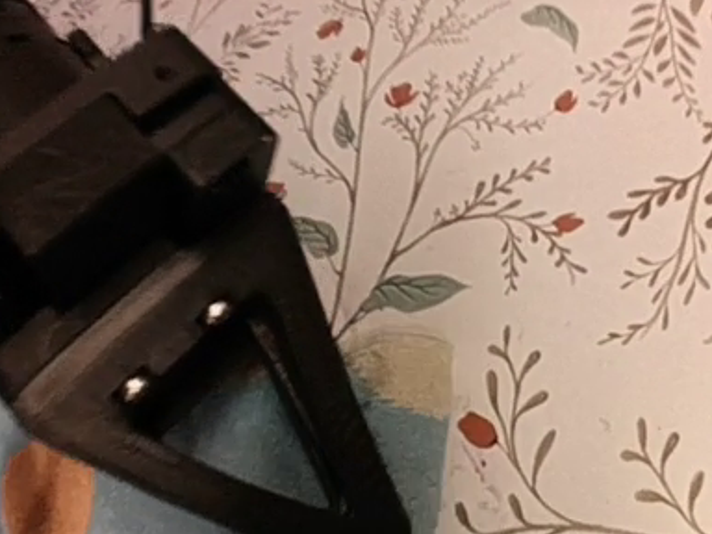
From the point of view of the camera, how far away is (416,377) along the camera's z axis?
6.42 inches

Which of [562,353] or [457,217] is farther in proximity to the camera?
[457,217]

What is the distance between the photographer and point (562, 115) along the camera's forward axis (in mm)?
182

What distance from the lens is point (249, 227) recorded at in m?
0.119

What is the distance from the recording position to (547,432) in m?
0.142

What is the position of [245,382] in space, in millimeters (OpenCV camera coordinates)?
(-33, 34, 181)

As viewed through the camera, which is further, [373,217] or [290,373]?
[373,217]

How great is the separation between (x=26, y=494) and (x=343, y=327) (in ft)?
0.394

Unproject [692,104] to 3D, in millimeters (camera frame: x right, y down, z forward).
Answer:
(99, -49, 165)

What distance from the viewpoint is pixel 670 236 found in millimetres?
151

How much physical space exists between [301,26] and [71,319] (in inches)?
7.41

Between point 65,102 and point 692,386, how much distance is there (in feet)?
0.469

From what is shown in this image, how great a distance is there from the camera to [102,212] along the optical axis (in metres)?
0.096

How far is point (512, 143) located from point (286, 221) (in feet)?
0.298

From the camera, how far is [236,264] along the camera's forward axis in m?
0.117

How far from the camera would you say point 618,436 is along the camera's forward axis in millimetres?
135

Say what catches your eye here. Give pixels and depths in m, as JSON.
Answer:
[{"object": "floral tablecloth", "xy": [584, 182], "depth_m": 0.169}]

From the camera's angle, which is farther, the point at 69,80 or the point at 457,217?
the point at 457,217
